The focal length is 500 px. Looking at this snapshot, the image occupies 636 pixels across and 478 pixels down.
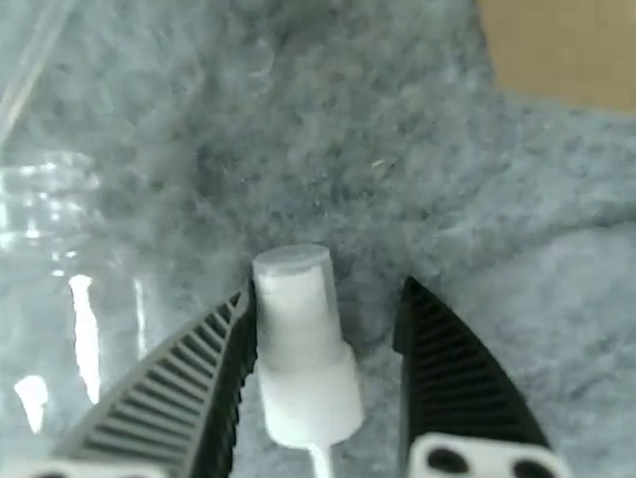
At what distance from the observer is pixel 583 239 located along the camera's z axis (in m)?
0.118

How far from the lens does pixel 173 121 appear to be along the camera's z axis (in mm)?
111

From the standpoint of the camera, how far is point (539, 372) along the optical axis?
12.9 centimetres

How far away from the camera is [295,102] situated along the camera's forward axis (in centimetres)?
11.0

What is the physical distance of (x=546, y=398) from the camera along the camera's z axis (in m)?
0.132

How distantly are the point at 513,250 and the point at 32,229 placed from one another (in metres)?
0.114

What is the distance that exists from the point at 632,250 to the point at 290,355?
0.273 feet

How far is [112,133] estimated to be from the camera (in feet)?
0.368

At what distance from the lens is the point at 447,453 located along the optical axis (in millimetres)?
80

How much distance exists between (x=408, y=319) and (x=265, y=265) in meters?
0.036

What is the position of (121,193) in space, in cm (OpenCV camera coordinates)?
(-4.6, -1.1, 11.7)

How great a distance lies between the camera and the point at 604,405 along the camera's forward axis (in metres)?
0.131

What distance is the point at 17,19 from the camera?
100 mm

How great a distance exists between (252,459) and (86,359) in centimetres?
5.3

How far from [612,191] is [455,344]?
0.165ft

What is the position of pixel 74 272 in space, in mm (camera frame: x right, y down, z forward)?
(-59, 8, 121)

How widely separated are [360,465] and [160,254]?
8.1cm

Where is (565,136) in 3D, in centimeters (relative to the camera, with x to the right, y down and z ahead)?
(5.4, -2.2, 11.1)
